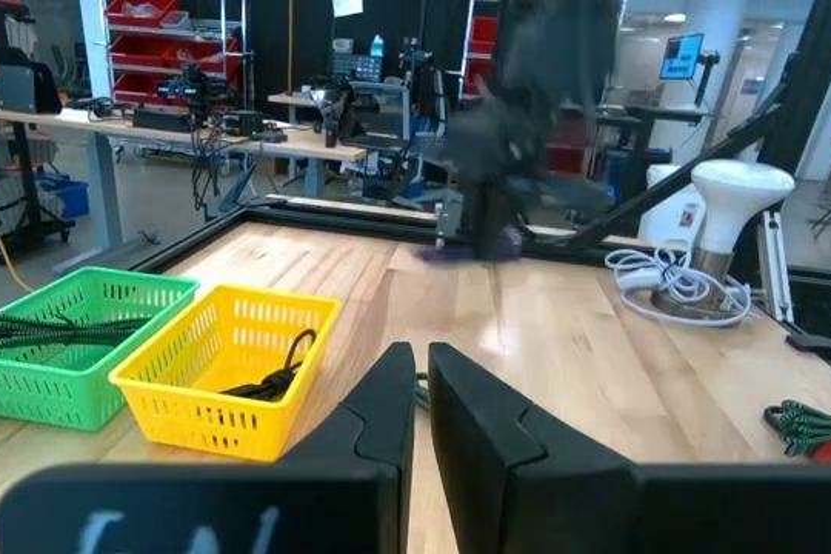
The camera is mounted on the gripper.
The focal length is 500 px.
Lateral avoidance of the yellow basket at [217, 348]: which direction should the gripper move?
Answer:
right
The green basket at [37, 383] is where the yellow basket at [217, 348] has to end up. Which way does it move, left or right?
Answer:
left
